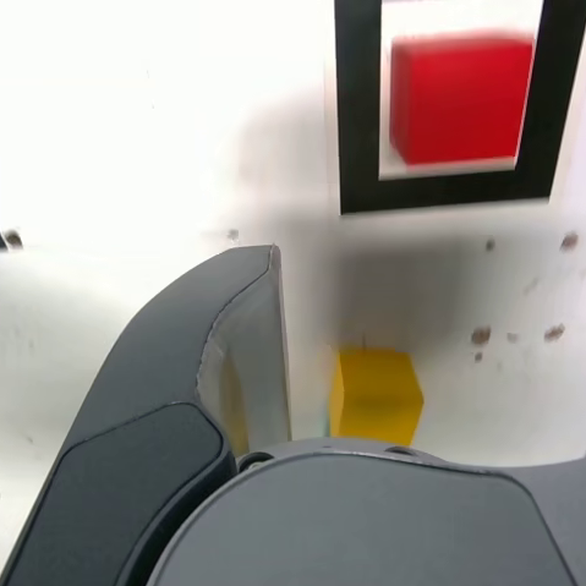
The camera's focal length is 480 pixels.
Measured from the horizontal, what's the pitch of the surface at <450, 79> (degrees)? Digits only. 2
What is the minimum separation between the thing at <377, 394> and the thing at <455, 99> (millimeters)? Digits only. 118
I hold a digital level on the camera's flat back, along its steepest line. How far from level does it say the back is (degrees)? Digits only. 31
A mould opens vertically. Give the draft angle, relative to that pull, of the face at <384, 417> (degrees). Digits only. 86
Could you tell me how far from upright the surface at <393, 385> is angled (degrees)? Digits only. 0
